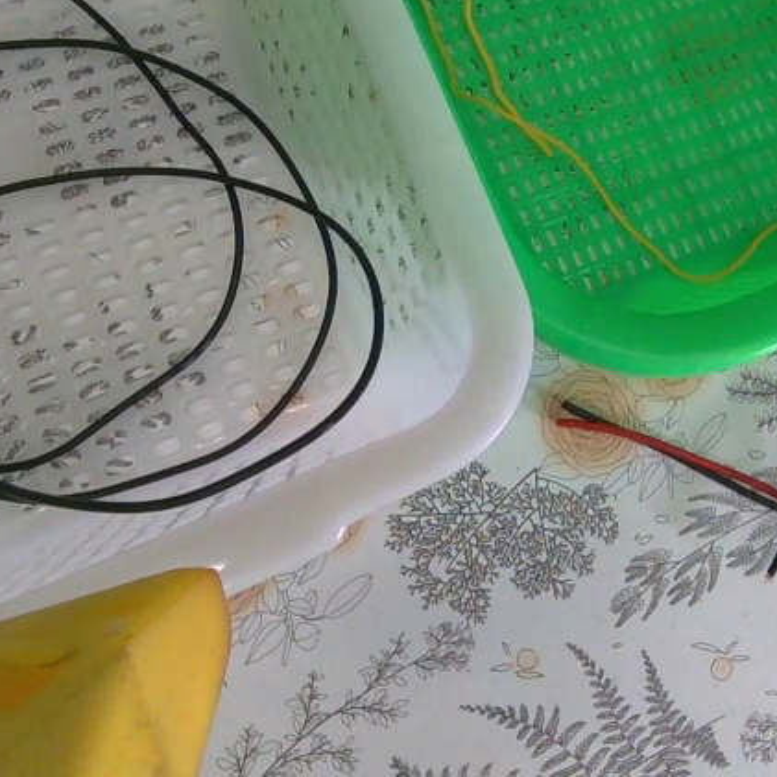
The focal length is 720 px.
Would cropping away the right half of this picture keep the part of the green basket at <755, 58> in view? no
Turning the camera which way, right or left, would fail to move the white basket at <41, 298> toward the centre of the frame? right
